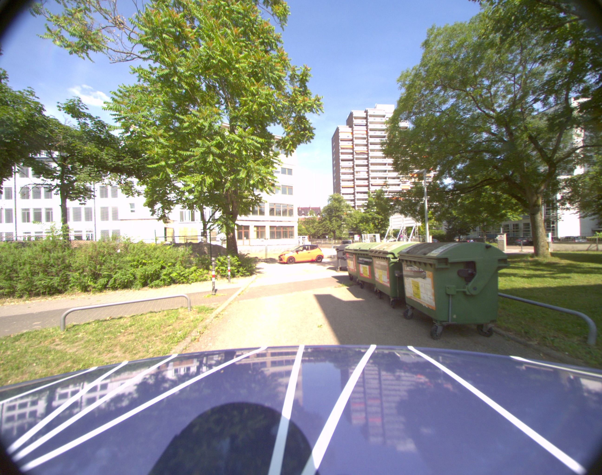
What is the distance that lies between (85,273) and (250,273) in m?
5.48

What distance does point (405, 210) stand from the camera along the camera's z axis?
13.1 meters

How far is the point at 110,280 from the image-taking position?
7180mm

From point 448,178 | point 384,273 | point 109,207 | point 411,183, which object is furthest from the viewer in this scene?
point 109,207

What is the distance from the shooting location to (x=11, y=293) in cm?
629

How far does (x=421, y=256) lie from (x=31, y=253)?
36.0 ft

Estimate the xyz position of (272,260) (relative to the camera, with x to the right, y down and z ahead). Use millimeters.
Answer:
(-2749, 1936, 19681)

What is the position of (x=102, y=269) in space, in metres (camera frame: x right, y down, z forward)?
(-6.67, 0.98, 7.06)

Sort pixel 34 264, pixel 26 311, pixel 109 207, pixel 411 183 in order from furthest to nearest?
pixel 109 207
pixel 411 183
pixel 34 264
pixel 26 311

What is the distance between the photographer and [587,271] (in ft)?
27.2

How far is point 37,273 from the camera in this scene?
6340 millimetres

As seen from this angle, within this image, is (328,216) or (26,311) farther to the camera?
(328,216)

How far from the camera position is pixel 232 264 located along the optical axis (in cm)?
923

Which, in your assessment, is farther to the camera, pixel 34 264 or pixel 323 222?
pixel 323 222

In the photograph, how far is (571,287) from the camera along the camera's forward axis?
19.2 feet

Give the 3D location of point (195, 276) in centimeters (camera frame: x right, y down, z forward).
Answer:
(-442, 152, 875)

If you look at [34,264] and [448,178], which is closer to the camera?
[34,264]

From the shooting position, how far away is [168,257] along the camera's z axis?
27.3ft

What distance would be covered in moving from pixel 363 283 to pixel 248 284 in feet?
14.9

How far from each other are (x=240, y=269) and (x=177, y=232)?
36371mm

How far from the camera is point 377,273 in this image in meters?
5.08

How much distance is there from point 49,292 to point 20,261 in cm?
124

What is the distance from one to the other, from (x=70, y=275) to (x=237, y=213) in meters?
5.79
